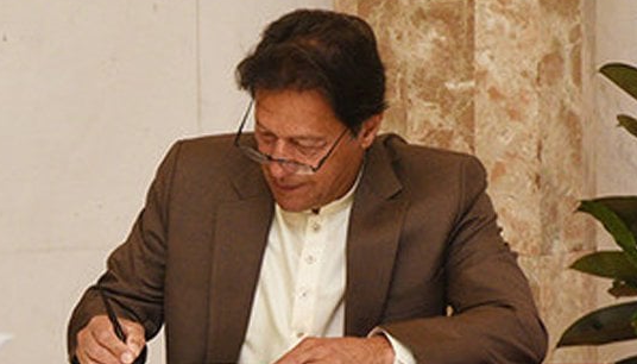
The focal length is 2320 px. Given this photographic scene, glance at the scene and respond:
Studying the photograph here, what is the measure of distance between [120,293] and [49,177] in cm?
231

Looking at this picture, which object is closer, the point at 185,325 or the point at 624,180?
the point at 185,325

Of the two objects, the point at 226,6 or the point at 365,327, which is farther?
the point at 226,6

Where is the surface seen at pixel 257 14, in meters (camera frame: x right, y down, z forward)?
(-0.22, -0.59, 8.23)

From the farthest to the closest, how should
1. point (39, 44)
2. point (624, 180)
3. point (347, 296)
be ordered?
point (624, 180)
point (39, 44)
point (347, 296)

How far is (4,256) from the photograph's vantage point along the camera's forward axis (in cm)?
695

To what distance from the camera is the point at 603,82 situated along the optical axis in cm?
840

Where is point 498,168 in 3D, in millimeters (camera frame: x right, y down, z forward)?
(609, -46, 7844)

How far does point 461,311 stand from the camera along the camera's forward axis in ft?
15.4

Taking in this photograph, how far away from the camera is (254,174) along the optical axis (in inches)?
199

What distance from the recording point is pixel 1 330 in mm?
802

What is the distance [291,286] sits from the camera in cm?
496

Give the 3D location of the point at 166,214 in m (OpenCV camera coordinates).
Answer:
(-0.32, 0.07, 4.97)

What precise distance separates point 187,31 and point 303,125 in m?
3.34

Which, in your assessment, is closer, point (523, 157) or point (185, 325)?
point (185, 325)

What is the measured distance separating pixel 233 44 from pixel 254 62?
353cm

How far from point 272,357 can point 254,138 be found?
488mm

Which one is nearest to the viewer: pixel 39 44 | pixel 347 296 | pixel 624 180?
pixel 347 296

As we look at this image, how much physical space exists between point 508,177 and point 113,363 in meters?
4.12

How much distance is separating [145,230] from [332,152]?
19.9 inches

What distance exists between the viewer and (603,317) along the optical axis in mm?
6886

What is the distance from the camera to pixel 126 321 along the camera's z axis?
4.32m

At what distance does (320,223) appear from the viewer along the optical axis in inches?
197
